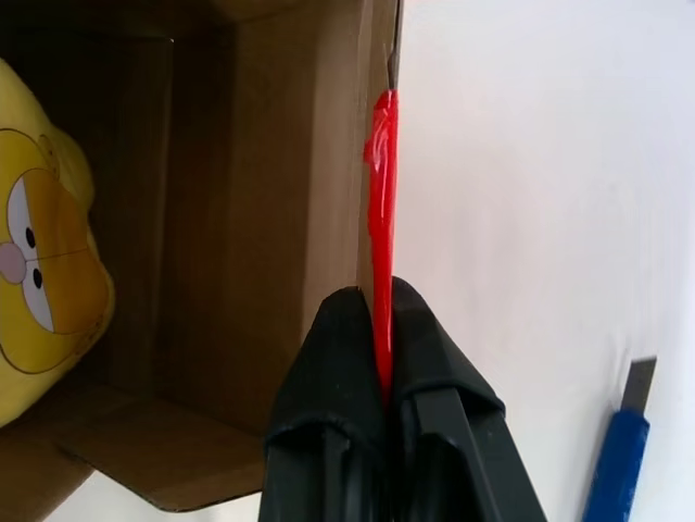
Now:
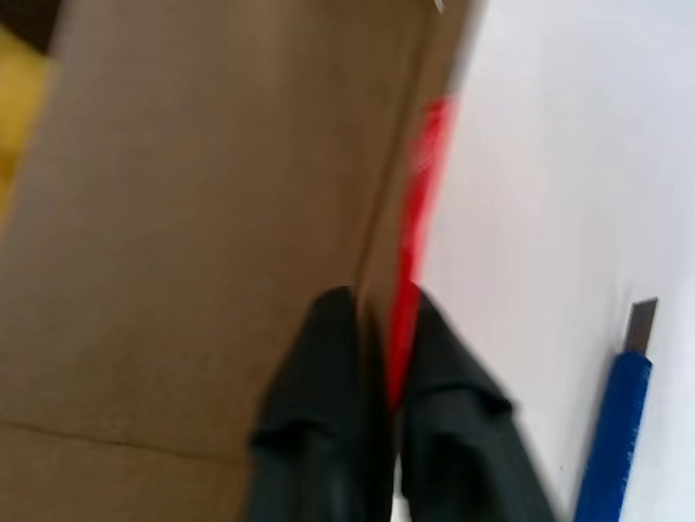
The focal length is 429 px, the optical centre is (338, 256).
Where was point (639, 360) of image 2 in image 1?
[636, 420]
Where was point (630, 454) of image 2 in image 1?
[626, 513]
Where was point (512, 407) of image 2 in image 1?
on the gripper
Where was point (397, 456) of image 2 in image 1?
on the gripper
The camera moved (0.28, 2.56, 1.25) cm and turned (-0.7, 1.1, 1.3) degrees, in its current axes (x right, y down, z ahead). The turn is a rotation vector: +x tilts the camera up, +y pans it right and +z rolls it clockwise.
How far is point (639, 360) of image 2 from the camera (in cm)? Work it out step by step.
Match in image 1: (636, 420)
Lens distortion: too large to triangulate
Estimated depth ≈ 19.5 cm
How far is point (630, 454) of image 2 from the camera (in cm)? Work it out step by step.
Match in image 1: (626, 513)
Lens distortion: too large to triangulate
Estimated depth ≈ 18.2 cm
